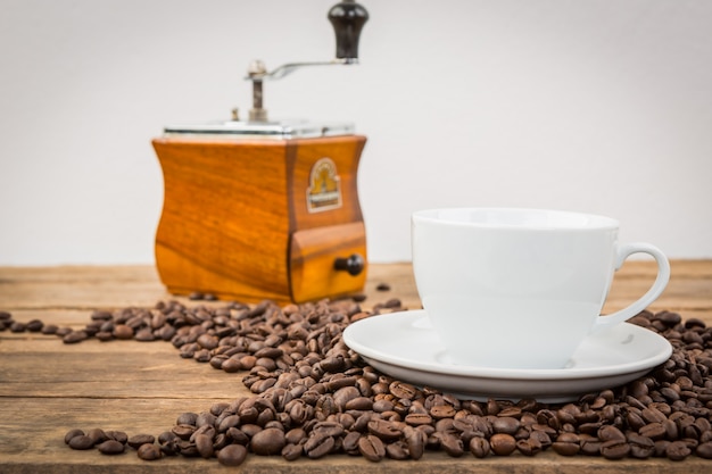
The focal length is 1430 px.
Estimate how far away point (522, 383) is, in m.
0.620
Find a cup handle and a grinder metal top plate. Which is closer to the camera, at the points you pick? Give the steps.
Cup handle: at (648, 294), depth ≈ 66.7 cm
Grinder metal top plate: at (262, 130), depth ≈ 89.1 cm
Comparison: 66.7 < 89.1
Closer to the camera: cup handle
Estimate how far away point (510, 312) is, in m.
0.644
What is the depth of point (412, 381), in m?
0.647
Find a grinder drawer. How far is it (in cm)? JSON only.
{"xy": [328, 262], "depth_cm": 91.4}
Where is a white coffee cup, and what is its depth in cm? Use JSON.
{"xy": [520, 281], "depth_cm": 63.8}
